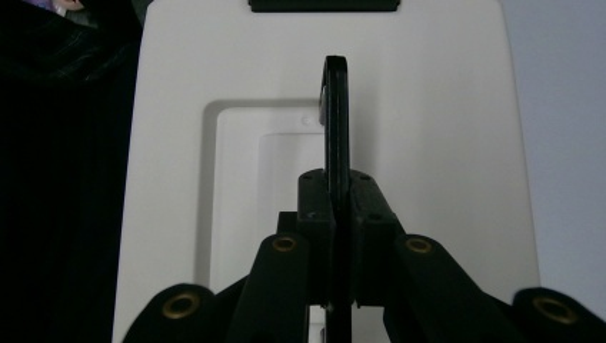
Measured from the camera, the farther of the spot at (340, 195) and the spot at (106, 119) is the spot at (106, 119).
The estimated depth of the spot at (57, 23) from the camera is 35.8 cm.
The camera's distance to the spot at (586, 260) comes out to 25.6 cm.
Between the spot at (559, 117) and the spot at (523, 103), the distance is 3.2 cm.
